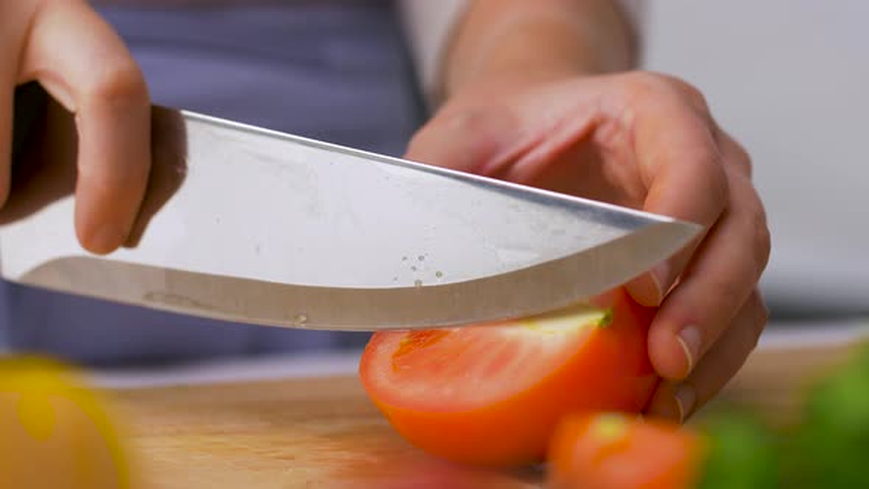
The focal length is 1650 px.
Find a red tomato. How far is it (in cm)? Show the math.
Position in the image: (510, 377)
Endpoints: (377, 404), (645, 354)
Apparent size = sqrt((645 - 377)**2 + (404 - 354)**2) = 273 px
Physical size ~ 6.3 cm
Depth = focal length * physical size / apparent size = 1650 * 6.3 / 273 = 38.1 cm
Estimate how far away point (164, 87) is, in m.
0.552
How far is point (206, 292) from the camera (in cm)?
42.9
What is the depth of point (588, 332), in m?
0.378
